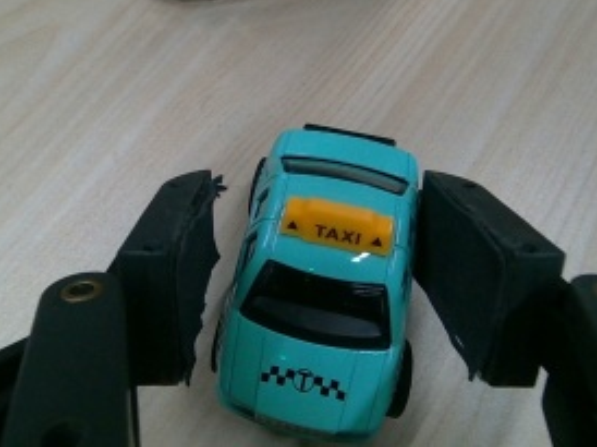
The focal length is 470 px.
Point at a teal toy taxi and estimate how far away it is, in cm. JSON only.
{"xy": [310, 345], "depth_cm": 9.2}
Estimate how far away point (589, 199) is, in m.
0.128
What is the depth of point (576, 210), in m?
0.127
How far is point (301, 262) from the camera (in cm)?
9.6
